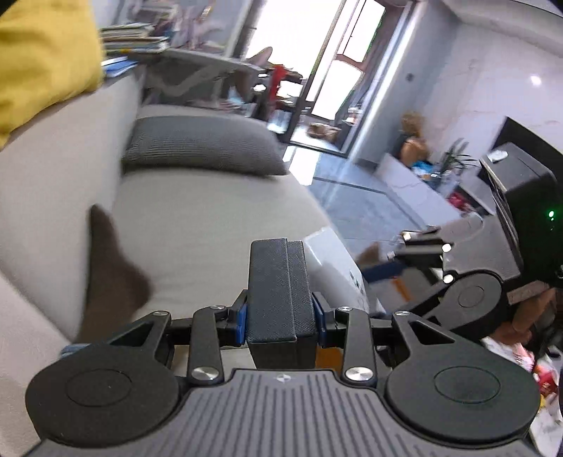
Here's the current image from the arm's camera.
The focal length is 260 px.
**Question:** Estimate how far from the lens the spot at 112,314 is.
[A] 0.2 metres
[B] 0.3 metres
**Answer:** B

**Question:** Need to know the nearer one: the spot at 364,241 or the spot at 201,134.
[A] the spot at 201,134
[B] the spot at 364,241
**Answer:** A

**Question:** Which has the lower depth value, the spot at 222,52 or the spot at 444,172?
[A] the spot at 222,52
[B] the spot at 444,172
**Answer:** A

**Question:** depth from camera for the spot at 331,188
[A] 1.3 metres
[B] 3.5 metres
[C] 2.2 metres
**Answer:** C

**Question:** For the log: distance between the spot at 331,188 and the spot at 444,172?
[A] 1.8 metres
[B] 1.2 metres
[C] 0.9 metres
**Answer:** B

